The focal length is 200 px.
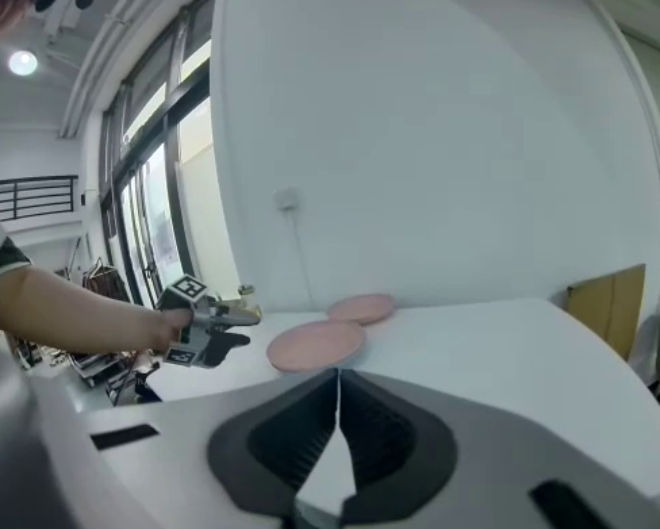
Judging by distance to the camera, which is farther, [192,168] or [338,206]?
[192,168]

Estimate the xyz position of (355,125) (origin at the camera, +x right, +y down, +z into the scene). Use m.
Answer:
(0.092, -0.542, 0.702)

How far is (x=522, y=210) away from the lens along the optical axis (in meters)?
0.553

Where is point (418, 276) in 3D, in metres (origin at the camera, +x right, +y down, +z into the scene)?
(0.335, 0.046, 0.730)

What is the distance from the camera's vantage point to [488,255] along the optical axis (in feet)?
2.054

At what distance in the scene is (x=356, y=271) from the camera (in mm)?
814

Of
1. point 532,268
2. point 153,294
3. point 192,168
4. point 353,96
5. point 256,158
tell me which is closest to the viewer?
point 532,268

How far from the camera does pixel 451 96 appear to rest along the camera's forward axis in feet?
1.833

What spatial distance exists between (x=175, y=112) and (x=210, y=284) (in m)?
1.642

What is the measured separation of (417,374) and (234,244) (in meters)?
0.959

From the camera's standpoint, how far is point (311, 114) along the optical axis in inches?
29.47

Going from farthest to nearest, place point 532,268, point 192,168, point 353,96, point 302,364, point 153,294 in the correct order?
point 153,294
point 192,168
point 353,96
point 532,268
point 302,364

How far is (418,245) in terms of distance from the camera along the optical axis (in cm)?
71.2

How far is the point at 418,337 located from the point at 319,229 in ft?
1.831

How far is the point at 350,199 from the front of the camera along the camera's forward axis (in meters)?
0.768

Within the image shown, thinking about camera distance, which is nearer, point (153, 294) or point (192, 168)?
point (192, 168)

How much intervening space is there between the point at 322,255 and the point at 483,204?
2.136 feet

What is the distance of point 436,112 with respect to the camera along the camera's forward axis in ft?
1.947

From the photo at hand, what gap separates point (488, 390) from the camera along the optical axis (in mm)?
245

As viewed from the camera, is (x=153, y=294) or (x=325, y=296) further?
(x=153, y=294)

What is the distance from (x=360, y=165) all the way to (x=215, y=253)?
52.12 inches

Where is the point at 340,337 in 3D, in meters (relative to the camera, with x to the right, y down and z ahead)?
(0.027, 0.202, 0.544)

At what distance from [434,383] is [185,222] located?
202.4cm
